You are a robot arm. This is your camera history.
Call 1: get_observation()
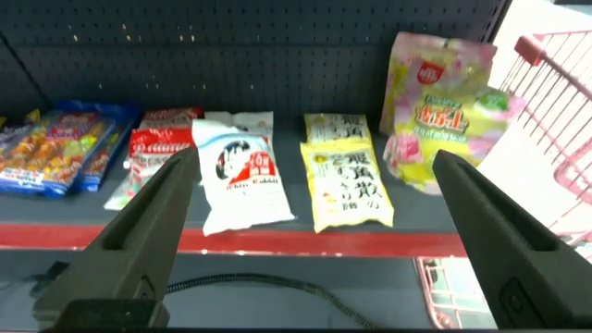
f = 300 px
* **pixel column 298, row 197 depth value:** 49.5 centimeters
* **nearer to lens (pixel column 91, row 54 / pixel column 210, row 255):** pixel column 91, row 54
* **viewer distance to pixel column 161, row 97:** 61.3 centimeters
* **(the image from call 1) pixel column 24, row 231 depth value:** 46.1 centimeters
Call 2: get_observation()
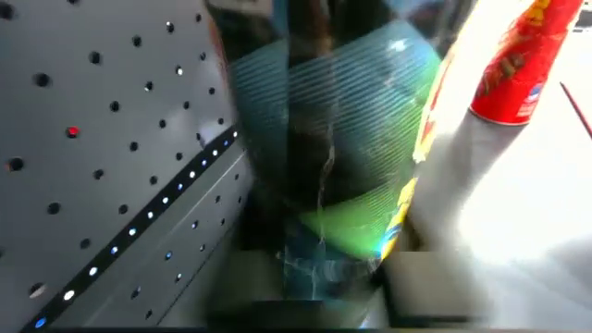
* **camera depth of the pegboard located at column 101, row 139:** 14.4 centimeters
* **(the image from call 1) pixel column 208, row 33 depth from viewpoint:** 52.3 centimeters
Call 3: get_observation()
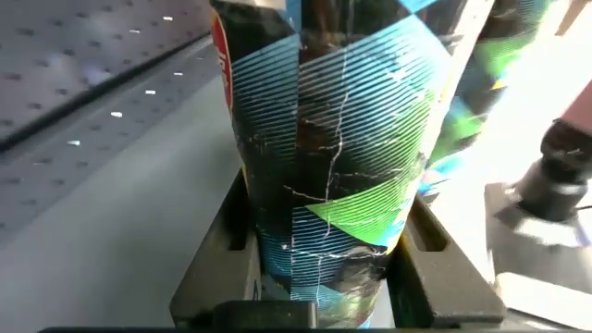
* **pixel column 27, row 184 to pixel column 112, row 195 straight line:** 5.9 centimeters
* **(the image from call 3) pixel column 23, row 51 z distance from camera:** 22.3 centimeters
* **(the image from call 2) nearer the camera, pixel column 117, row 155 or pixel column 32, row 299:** pixel column 32, row 299
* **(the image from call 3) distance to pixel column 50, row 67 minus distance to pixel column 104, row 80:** -4.7 centimeters
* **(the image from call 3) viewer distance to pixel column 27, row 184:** 24.0 centimeters
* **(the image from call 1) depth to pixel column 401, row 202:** 49.9 centimeters
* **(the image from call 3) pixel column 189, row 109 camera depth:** 39.7 centimeters
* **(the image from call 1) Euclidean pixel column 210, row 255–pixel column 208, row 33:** 54.7 centimeters
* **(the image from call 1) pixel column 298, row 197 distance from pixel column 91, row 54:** 45.6 centimeters
